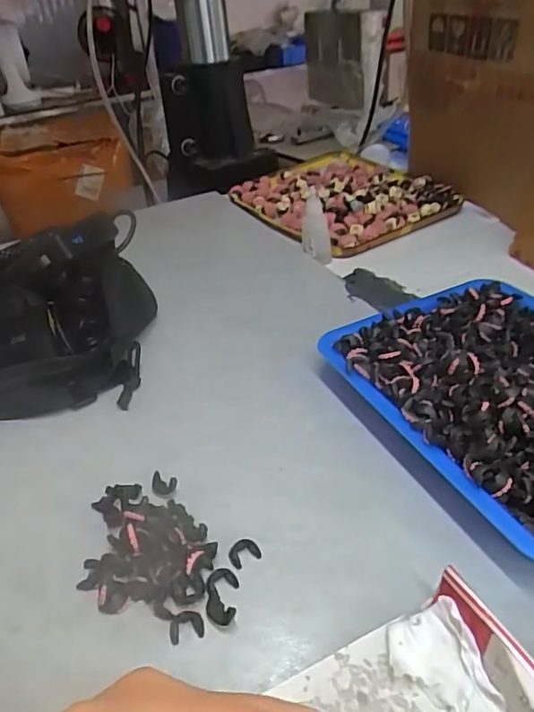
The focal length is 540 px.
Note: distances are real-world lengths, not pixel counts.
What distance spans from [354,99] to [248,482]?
931mm

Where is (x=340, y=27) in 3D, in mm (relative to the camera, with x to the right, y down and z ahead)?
(137, -609, 994)

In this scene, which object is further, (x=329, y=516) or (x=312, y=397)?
(x=312, y=397)

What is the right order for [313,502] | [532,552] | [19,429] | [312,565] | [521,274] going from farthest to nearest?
[521,274] > [19,429] > [313,502] > [312,565] > [532,552]

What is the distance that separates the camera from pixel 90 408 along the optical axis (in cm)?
39.1

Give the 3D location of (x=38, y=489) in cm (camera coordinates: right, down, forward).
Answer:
(-14.3, 8.3, 33.4)

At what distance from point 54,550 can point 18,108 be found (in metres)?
2.223

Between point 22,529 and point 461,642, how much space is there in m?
0.239

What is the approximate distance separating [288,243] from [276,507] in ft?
1.165

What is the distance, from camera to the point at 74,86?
2224 mm

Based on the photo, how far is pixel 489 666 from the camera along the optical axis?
21.5cm

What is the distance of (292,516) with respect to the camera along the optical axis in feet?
0.994

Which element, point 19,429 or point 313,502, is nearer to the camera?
point 313,502

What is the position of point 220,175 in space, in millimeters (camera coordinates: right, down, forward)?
(-83, -325, 966)

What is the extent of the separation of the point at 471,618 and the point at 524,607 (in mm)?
44

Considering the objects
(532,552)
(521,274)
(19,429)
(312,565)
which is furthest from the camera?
(521,274)

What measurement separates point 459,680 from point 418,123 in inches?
22.61

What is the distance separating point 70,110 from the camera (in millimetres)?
2219

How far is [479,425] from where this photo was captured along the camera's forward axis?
29.4cm

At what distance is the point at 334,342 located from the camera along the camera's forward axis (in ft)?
1.248

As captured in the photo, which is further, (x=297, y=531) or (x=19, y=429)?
(x=19, y=429)

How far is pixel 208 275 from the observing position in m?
0.568

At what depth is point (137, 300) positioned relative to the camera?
1.508 feet
